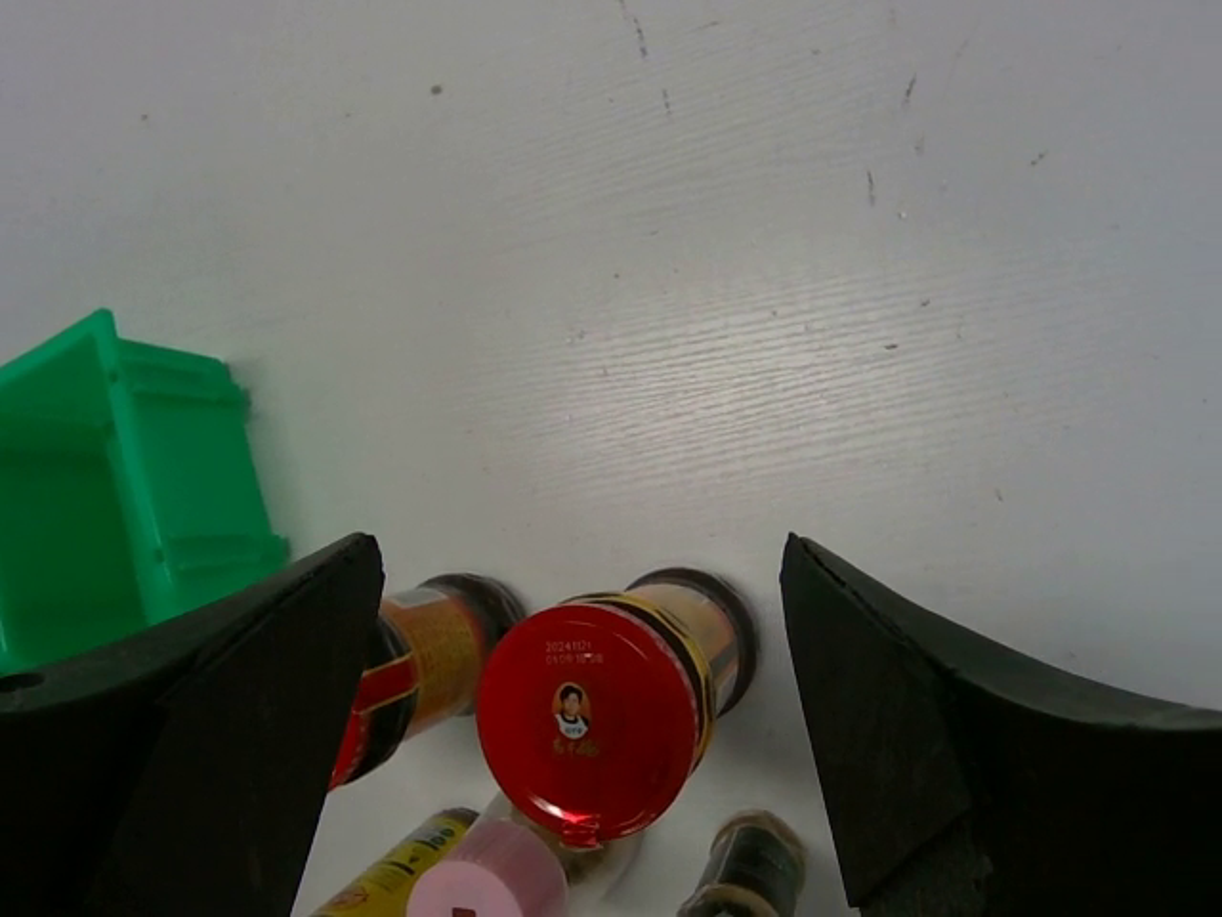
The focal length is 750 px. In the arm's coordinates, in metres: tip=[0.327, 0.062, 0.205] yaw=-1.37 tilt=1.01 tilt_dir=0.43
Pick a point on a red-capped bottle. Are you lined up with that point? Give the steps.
Red-capped bottle: pixel (604, 692)
Spot straight below the gripper: (744, 541)
Offset right in the picture ~ -0.015 m
Offset up in the picture ~ -0.040 m
Picture right, in the arm's axes = (cos(yaw), sin(yaw)) = (cos(-1.37), sin(-1.37)) = (0.199, -0.980)
Picture up, in the arm's axes = (-sin(yaw), cos(yaw)) = (0.980, 0.199)
Move = offset right * picture right + offset up * picture up = -0.015 * (0.199, -0.980) + (-0.040) * (0.980, 0.199) = (-0.042, 0.007) m
Target = tip + move = (0.327, 0.062) + (-0.042, 0.007) = (0.285, 0.069) m
Length of the move = sqrt((-0.042)**2 + 0.007**2) = 0.043 m
Lined up (within 0.02 m)? 0.043 >= 0.02, so no
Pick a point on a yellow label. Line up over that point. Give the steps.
Yellow label: pixel (396, 877)
Spot straight below the gripper: (744, 541)
Offset right in the picture ~ -0.131 m
Offset up in the picture ~ -0.137 m
Picture right, in the arm's axes = (cos(yaw), sin(yaw)) = (cos(-1.37), sin(-1.37)) = (0.199, -0.980)
Picture up, in the arm's axes = (-sin(yaw), cos(yaw)) = (0.980, 0.199)
Move = offset right * picture right + offset up * picture up = -0.131 * (0.199, -0.980) + (-0.137) * (0.980, 0.199) = (-0.160, 0.101) m
Target = tip + move = (0.327, 0.062) + (-0.160, 0.101) = (0.167, 0.163) m
Length of the move = sqrt((-0.160)**2 + 0.101**2) = 0.189 m
Lined up to begin with (within 0.02 m)? 0.189 >= 0.02, so no
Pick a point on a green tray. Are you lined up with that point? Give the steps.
Green tray: pixel (104, 562)
Spot straight below the gripper: (744, 541)
Offset right in the picture ~ -0.360 m
Offset up in the picture ~ -0.015 m
Picture right, in the arm's axes = (cos(yaw), sin(yaw)) = (cos(-1.37), sin(-1.37)) = (0.199, -0.980)
Picture up, in the arm's axes = (-sin(yaw), cos(yaw)) = (0.980, 0.199)
Move = offset right * picture right + offset up * picture up = -0.360 * (0.199, -0.980) + (-0.015) * (0.980, 0.199) = (-0.086, 0.350) m
Target = tip + move = (0.327, 0.062) + (-0.086, 0.350) = (0.241, 0.412) m
Length of the move = sqrt((-0.086)**2 + 0.350**2) = 0.360 m
Lined up (within 0.02 m)? 0.360 >= 0.02, so no
